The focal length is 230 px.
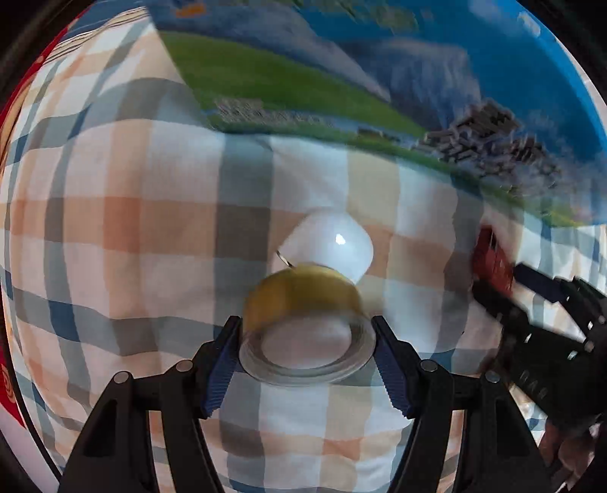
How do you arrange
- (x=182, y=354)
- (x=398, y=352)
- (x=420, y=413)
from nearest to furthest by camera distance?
(x=420, y=413)
(x=398, y=352)
(x=182, y=354)

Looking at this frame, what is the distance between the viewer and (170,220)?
4.27 inches

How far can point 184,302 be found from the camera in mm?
115

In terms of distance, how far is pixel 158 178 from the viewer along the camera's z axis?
0.336ft

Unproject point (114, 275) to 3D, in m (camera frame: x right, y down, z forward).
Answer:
(-0.110, 0.011, 0.100)

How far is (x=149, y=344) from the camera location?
0.374ft

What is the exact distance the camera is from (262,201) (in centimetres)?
12.0

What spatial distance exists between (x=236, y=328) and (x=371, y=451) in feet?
0.484

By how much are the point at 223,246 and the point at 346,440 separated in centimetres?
15.8

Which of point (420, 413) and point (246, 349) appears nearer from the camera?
point (420, 413)

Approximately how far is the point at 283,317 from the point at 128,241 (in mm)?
95

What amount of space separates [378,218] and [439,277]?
0.056m

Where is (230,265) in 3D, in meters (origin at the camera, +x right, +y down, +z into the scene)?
(-0.040, 0.005, 0.120)

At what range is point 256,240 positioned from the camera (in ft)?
0.397

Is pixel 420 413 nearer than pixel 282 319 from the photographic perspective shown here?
Yes

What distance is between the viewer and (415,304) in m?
0.128

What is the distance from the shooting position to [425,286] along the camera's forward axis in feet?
0.420
